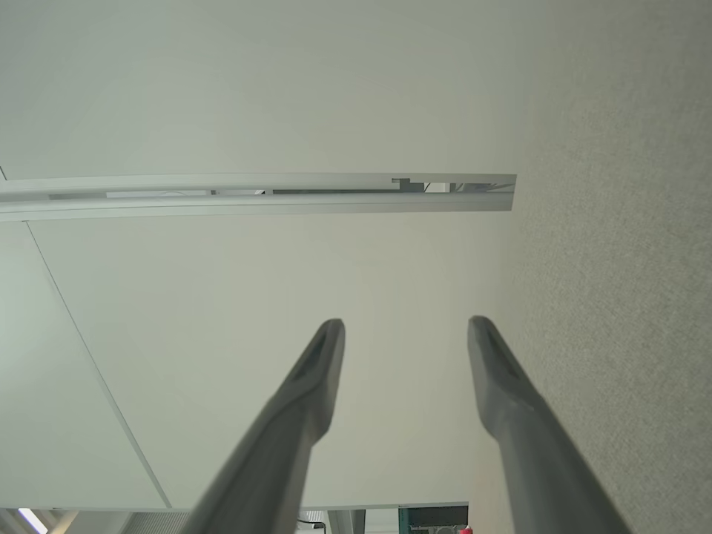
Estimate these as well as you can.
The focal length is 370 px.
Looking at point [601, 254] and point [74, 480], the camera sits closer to point [601, 254].
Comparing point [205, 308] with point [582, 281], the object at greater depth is point [205, 308].
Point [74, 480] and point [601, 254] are 144 centimetres apart.
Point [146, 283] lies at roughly 84 centimetres from the camera.
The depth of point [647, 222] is 15 centimetres.
